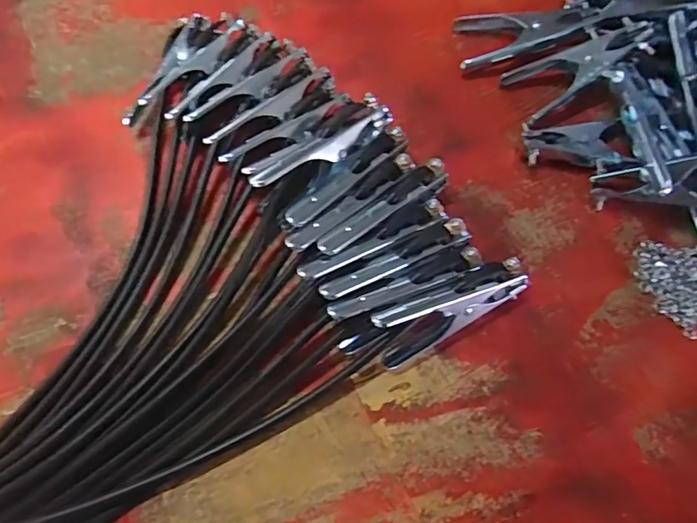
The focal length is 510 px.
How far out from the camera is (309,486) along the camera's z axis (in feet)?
1.329

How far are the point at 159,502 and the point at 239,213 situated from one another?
245mm

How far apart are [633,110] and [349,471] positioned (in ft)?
1.298

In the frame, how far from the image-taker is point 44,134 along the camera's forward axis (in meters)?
0.498

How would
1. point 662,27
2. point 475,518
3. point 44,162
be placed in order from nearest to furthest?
1. point 475,518
2. point 662,27
3. point 44,162

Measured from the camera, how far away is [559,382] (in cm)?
43.5

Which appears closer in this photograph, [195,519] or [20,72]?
[195,519]

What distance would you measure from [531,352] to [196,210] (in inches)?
12.62

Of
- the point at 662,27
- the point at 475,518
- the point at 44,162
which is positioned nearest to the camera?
the point at 475,518

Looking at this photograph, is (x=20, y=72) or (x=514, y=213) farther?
(x=20, y=72)

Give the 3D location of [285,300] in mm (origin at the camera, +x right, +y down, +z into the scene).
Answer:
(-54, 34, 435)

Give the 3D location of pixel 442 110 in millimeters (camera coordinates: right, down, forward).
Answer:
(94, -150, 505)

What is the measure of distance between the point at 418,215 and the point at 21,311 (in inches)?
13.97

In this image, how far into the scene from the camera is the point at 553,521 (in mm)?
397

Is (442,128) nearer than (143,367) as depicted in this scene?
No

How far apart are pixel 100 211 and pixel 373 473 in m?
0.339

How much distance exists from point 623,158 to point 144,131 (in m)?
0.445

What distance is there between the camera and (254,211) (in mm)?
464

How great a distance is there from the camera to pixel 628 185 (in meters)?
0.462

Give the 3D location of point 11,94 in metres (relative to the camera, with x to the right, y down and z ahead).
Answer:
(-0.335, -0.166, 0.506)

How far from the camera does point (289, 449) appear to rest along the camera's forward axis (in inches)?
16.24

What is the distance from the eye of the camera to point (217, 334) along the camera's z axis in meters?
0.437

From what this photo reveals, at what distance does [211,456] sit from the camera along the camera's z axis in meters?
0.412
